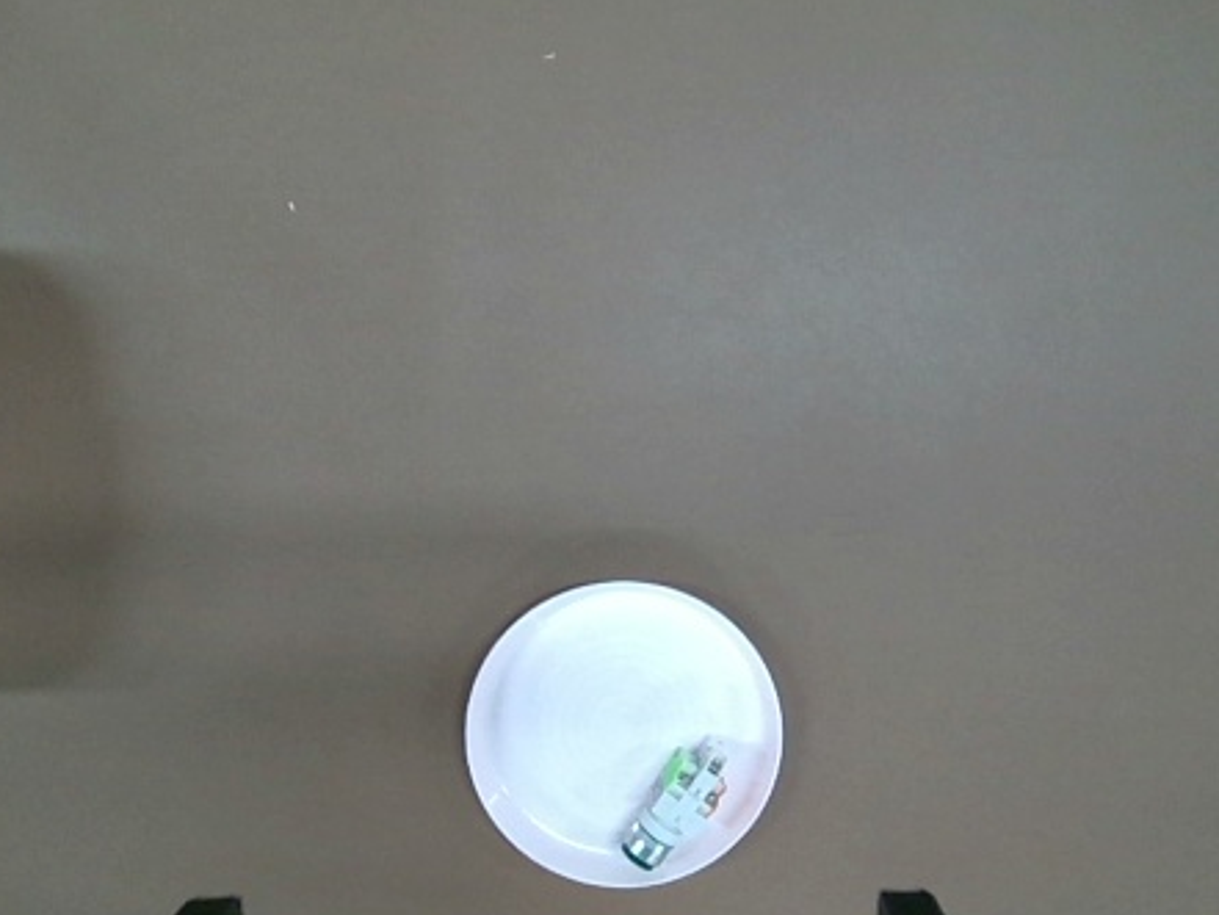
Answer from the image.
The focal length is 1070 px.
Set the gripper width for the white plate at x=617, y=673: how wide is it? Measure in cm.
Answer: 18.3
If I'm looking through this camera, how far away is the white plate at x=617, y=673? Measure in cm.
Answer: 62.9
